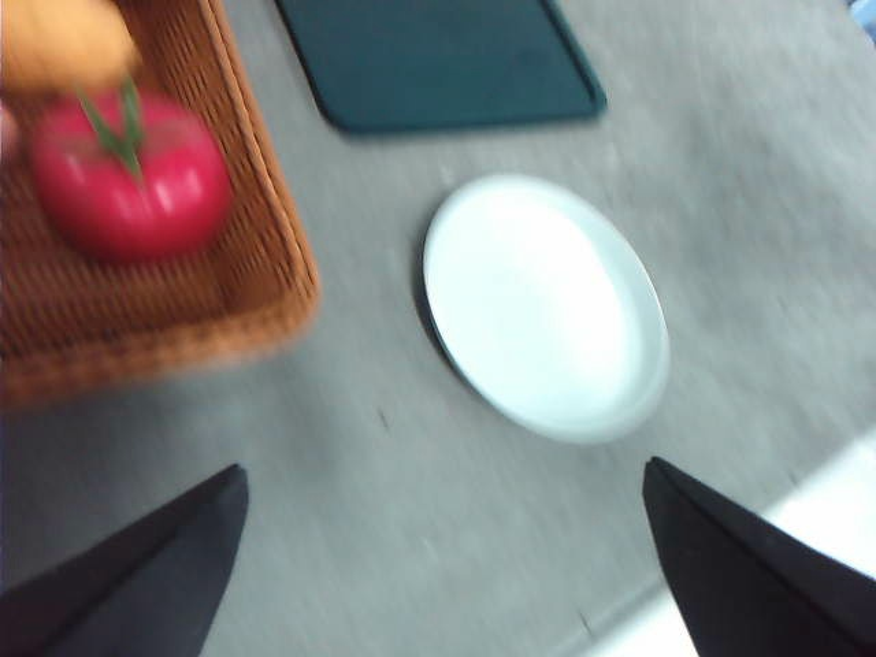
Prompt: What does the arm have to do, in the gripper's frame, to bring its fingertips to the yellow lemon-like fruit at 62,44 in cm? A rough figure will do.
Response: 18 centimetres left / 9 centimetres up / 22 centimetres forward

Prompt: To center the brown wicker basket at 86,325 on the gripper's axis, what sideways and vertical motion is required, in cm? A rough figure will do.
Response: 18 centimetres left / 3 centimetres down

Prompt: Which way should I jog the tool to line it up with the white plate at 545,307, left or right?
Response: Right

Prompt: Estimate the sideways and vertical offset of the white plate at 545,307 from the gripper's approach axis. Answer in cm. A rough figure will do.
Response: 7 centimetres right / 7 centimetres down

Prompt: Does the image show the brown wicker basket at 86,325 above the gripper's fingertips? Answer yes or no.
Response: Yes

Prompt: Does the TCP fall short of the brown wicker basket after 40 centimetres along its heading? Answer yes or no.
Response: No

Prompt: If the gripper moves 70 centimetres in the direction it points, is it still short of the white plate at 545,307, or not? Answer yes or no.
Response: No

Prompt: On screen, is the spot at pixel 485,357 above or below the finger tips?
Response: Above

